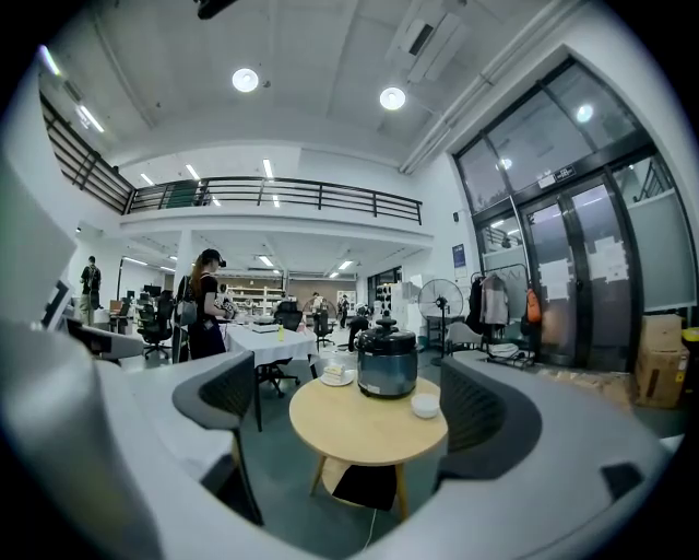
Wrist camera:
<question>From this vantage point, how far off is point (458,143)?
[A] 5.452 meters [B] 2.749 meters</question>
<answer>[B] 2.749 meters</answer>
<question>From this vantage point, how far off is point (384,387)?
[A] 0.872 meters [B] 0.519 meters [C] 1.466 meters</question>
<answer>[B] 0.519 meters</answer>
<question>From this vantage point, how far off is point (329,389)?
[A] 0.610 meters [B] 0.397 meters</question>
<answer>[A] 0.610 meters</answer>
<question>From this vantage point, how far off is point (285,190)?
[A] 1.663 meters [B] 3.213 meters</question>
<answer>[B] 3.213 meters</answer>
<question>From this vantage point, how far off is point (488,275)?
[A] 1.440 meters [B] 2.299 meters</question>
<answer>[B] 2.299 meters</answer>
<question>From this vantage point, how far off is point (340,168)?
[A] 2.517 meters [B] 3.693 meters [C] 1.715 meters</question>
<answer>[B] 3.693 meters</answer>
